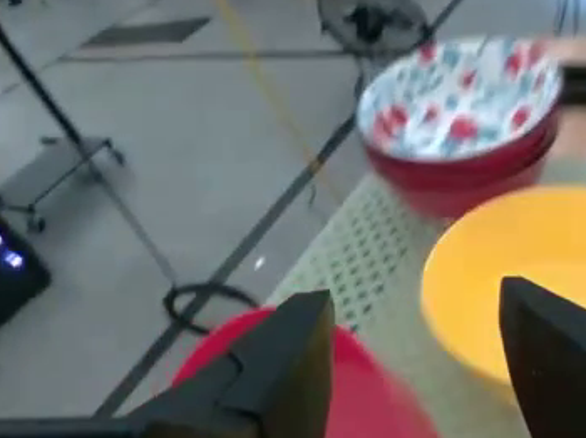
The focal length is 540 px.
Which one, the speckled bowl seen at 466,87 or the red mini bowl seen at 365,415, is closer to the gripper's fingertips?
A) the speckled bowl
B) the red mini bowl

B)

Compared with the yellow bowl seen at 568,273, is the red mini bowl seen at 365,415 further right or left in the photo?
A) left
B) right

A)

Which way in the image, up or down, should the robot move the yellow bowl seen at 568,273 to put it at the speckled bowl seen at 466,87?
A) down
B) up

B)

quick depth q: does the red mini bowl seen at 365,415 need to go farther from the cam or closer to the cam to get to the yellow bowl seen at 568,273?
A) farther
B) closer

A)

